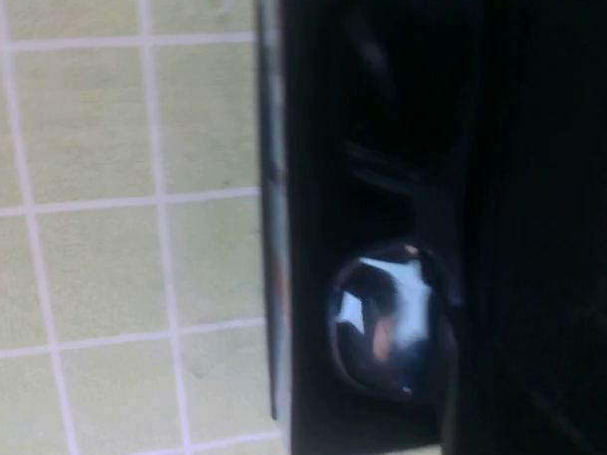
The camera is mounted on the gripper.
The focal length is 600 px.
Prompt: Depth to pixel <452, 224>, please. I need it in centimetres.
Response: 18.4cm.

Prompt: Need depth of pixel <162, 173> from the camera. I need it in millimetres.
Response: 191mm.

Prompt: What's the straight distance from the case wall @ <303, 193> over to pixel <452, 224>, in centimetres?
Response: 4.9cm.

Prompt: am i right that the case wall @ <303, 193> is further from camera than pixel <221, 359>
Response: No.

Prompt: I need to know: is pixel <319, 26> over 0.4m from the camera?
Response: No.

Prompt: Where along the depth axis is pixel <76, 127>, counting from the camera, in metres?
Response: 0.183m.

